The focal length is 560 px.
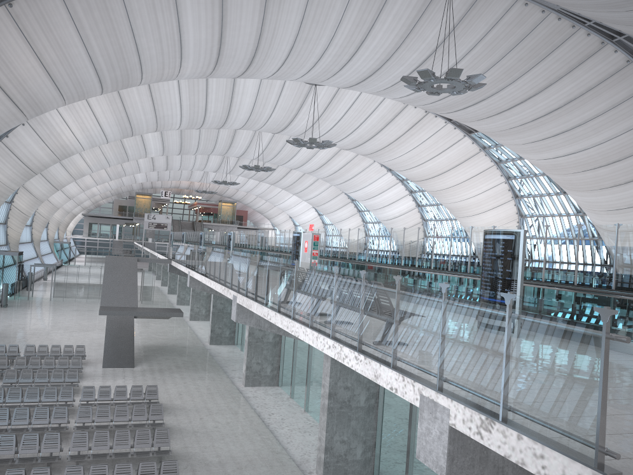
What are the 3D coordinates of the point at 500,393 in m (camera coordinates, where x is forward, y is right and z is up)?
(4.64, 1.51, -1.28)

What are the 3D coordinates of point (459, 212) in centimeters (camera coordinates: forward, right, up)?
(5944, 1507, 258)

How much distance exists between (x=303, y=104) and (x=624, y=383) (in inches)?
1697

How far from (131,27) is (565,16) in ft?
71.4

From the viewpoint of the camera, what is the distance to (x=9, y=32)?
77.6ft

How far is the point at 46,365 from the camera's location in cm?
2431

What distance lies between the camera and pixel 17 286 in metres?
48.3

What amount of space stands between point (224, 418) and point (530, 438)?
56.5 feet

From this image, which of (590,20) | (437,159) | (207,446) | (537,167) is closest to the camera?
(207,446)

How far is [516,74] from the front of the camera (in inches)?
1309

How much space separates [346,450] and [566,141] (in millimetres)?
30076

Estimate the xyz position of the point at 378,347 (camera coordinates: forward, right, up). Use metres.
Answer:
(6.77, 0.75, -1.33)

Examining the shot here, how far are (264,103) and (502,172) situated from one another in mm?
23144

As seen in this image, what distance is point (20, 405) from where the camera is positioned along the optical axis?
18.8 metres

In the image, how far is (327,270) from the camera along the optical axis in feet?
28.2

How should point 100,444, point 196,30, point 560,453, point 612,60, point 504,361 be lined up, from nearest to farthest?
point 560,453 < point 504,361 < point 100,444 < point 196,30 < point 612,60

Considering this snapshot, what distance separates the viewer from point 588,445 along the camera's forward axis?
148 inches

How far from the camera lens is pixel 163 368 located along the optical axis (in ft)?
88.2

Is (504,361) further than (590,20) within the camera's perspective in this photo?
No

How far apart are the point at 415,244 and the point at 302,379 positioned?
7.77 m

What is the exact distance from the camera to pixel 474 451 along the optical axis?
542 centimetres

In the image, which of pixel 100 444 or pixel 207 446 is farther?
pixel 207 446
